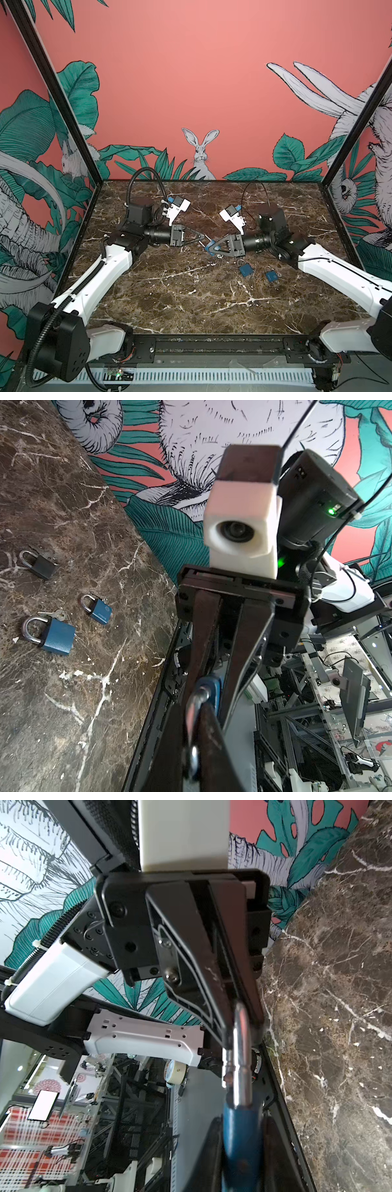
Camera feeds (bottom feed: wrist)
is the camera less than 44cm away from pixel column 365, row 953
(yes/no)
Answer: Yes.
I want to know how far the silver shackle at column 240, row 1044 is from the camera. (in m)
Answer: ~0.076m.
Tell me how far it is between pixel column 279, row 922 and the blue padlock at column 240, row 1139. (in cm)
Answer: ~66.1cm.
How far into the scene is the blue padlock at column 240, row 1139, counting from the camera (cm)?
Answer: ~6.7cm.
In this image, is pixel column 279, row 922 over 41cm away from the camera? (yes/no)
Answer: Yes.
